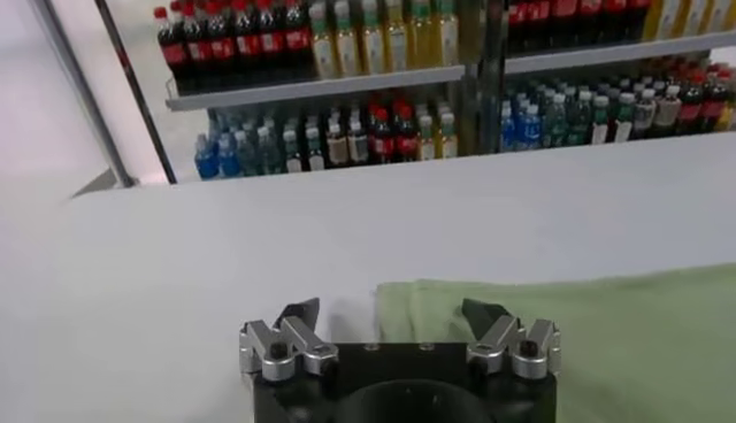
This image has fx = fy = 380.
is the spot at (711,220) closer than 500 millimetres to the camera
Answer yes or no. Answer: Yes
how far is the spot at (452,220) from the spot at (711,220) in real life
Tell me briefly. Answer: Approximately 181 millimetres.
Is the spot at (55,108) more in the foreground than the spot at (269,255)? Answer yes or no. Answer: No
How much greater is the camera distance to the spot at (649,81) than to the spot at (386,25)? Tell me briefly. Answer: 166 millimetres farther.
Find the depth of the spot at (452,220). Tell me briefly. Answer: About 300 millimetres.
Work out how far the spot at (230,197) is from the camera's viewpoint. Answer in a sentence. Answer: I'd say 368 millimetres.
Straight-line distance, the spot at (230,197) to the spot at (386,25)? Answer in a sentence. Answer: It's about 878 millimetres.
